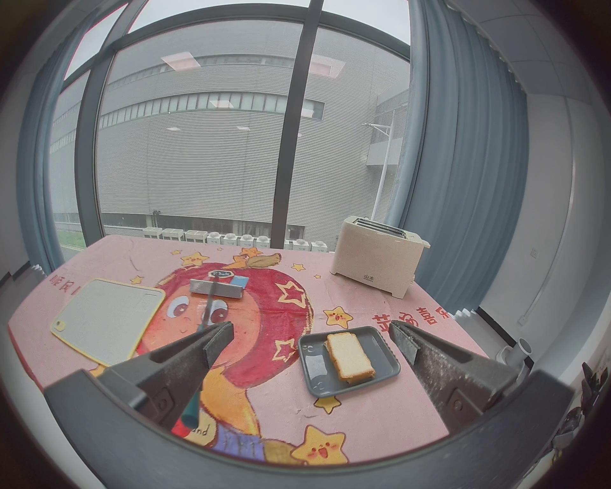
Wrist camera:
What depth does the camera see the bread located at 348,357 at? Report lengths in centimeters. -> 23.3 centimeters
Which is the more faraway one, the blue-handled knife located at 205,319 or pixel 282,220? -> pixel 282,220
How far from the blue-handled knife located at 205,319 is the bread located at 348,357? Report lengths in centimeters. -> 25.9 centimeters
